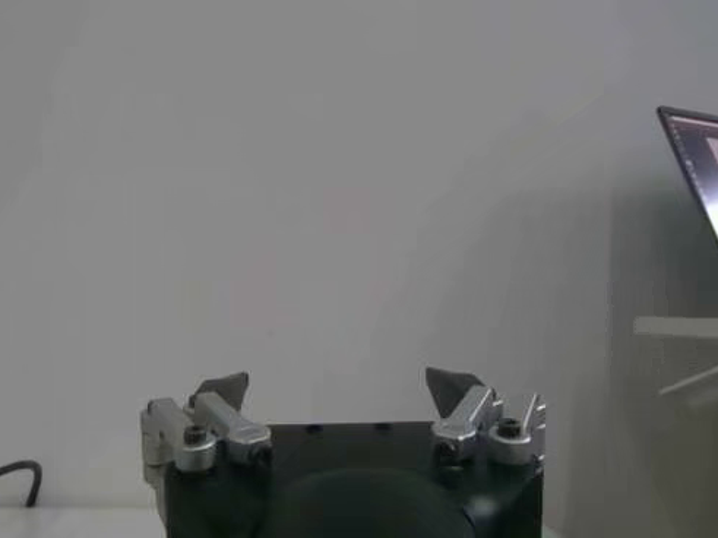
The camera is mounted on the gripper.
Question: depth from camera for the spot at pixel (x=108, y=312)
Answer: roughly 48.2 centimeters

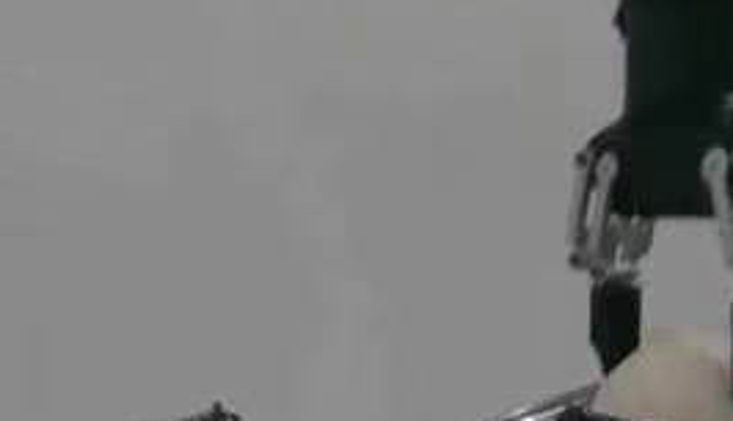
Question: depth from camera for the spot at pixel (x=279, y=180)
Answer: roughly 69.8 centimeters

